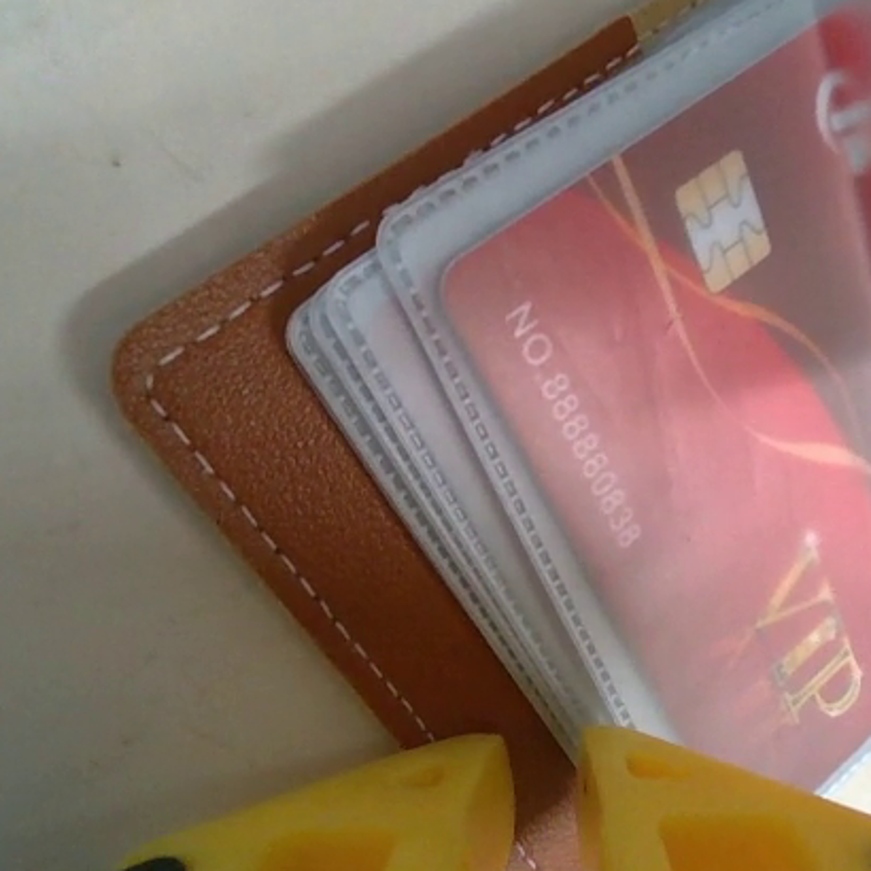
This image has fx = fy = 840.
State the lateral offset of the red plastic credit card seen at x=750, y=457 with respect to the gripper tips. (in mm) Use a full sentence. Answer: The lateral offset of the red plastic credit card seen at x=750, y=457 from the gripper fingertips is 25 millimeters right.
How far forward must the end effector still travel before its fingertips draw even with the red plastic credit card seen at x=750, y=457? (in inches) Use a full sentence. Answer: Looking down the gripper's axis, the fingertips are behind the red plastic credit card seen at x=750, y=457 by 0.7 inches.
